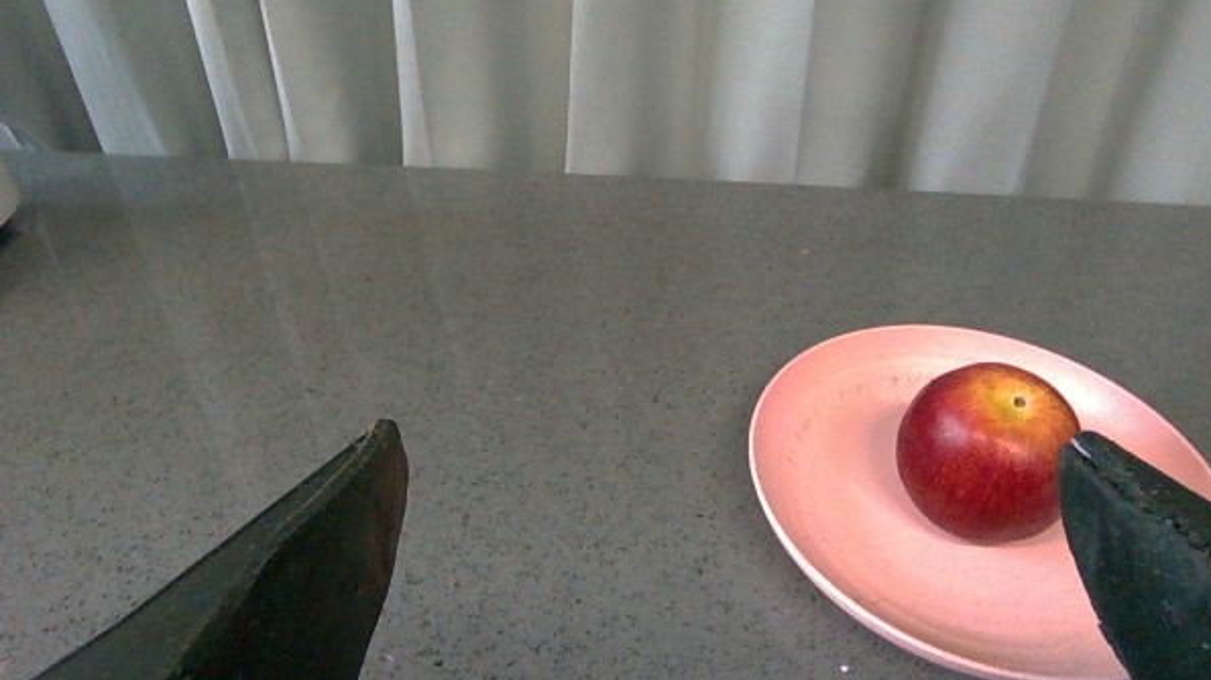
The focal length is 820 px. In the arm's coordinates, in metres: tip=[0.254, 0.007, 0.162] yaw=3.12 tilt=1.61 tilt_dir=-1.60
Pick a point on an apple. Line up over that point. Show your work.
Apple: at (984, 434)
Spot straight below the gripper: below the image
Gap right in the image ≈ 0.142 m
Gap up in the image ≈ 0.199 m
Image right, in the arm's axes = (cos(yaw), sin(yaw)) = (cos(3.12), sin(3.12)) = (-1.000, 0.022)
Image up, in the arm's axes = (-sin(yaw), cos(yaw)) = (-0.022, -1.000)
Move = gap right × image right + gap up × image up = 0.142 × (-1.000, 0.022) + 0.199 × (-0.022, -1.000) = (-0.146, -0.196) m
Target = tip + move = (0.254, 0.007) + (-0.146, -0.196) = (0.108, -0.189) m
Distance to move = √((-0.146)² + (-0.196)²) = 0.244 m
Lined up to begin with (within 0.02 m)? 0.244 ≥ 0.02, so no
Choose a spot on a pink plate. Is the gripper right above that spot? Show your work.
Pink plate: at (973, 609)
Spot straight below the gripper: below the image
Gap right in the image ≈ 0.139 m
Gap up in the image ≈ 0.163 m
Image right, in the arm's axes = (cos(yaw), sin(yaw)) = (cos(3.12), sin(3.12)) = (-1.000, 0.022)
Image up, in the arm's axes = (-sin(yaw), cos(yaw)) = (-0.022, -1.000)
Move = gap right × image right + gap up × image up = 0.139 × (-1.000, 0.022) + 0.163 × (-0.022, -1.000) = (-0.143, -0.160) m
Target = tip + move = (0.254, 0.007) + (-0.143, -0.160) = (0.111, -0.153) m
Distance to move = √((-0.143)² + (-0.160)²) = 0.215 m
Lined up (within 0.02 m)? 0.215 ≥ 0.02, so no
